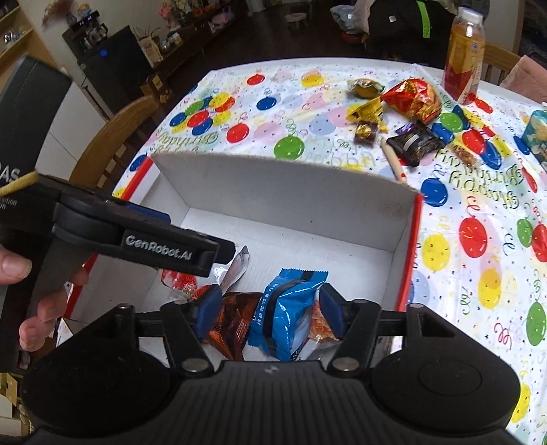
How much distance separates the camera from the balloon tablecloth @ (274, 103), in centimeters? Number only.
42.5
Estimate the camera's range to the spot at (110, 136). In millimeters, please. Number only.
552
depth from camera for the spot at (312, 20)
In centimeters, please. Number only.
239.9
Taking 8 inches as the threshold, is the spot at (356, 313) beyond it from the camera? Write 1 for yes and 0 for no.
0
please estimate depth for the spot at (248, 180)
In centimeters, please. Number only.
24.4
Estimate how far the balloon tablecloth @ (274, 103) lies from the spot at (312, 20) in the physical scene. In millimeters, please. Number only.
3135
